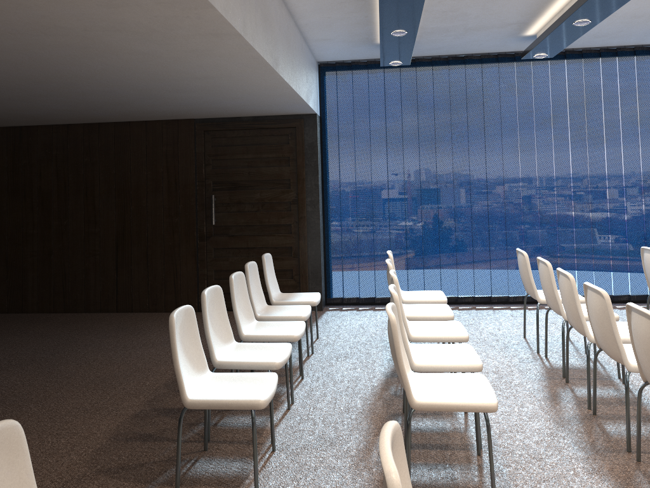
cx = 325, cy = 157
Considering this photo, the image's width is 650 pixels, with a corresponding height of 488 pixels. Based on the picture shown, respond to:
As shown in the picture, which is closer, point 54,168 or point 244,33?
point 244,33

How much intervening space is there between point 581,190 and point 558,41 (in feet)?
7.18

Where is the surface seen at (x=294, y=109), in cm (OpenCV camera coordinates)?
(-36, -57, 658)

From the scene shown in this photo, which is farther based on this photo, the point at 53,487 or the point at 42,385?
the point at 42,385

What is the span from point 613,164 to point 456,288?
2.46 meters

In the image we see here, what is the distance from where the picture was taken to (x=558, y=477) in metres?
2.92

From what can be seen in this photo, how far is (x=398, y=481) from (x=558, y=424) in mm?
2754

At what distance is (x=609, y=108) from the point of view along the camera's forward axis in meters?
6.85

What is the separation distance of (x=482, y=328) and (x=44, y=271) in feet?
18.1

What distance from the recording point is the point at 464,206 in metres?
6.99

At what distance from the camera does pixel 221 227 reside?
7109 mm

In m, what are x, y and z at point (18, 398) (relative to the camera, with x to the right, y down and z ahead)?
(-2.35, 1.84, 4.28)

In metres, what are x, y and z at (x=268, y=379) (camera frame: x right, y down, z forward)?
(-0.32, 1.26, 3.18)

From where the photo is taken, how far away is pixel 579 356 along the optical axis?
4.86 metres

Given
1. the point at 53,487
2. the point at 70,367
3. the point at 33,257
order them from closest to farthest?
1. the point at 53,487
2. the point at 70,367
3. the point at 33,257

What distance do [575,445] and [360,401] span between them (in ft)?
4.68

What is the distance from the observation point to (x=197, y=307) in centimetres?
704

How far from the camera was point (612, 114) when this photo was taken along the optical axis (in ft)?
22.5

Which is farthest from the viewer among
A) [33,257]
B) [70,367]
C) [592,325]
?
[33,257]

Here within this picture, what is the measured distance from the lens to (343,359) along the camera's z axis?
4.98 m

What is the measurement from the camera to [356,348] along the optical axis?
5296mm

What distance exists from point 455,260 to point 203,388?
4526 millimetres

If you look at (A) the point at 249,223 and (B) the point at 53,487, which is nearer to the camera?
(B) the point at 53,487
